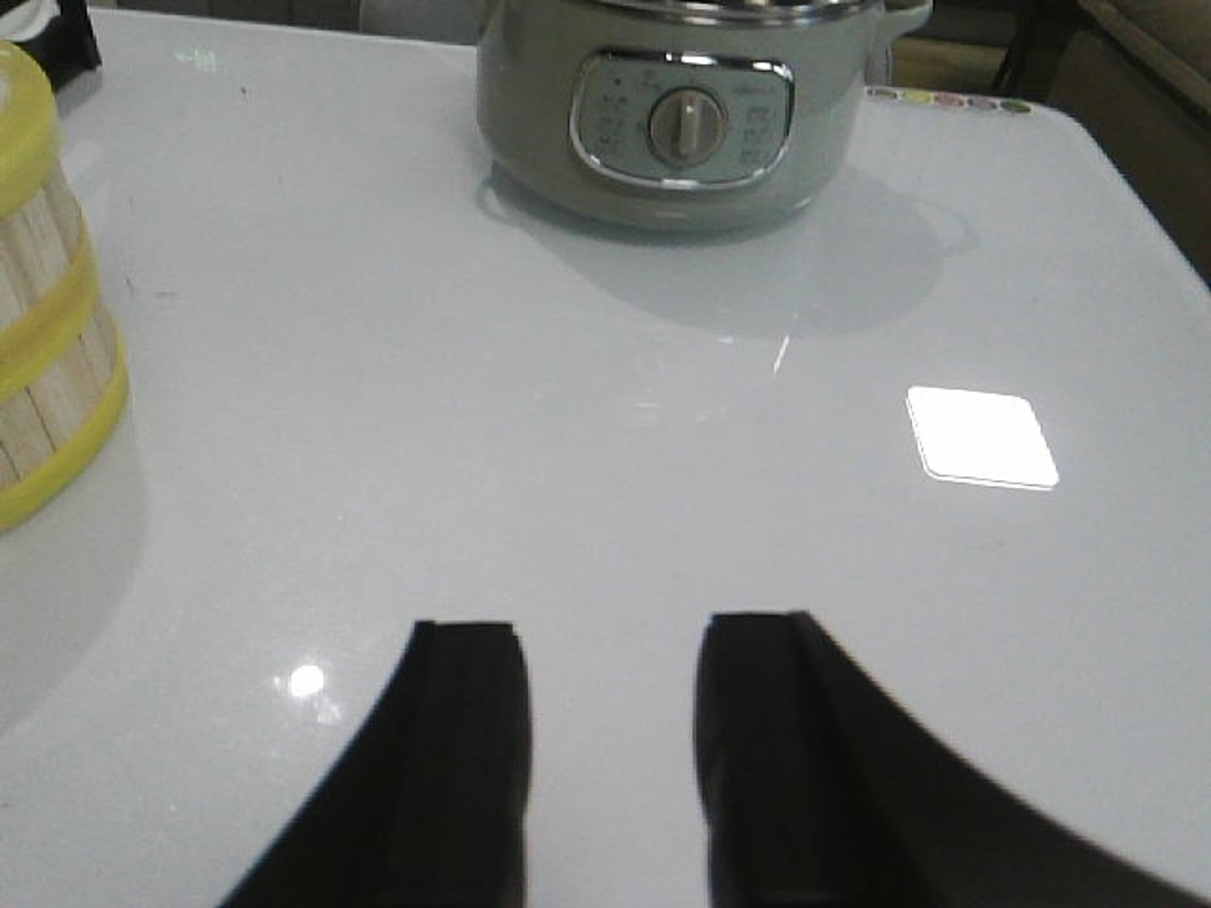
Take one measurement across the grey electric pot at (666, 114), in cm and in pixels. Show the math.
Physical size ≈ 22.6 cm
Edges: (479, 115), (852, 115)
Size in the image = 852 − 479 = 373 px
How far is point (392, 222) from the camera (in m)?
0.57
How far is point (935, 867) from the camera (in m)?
0.07
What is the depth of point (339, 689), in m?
0.33
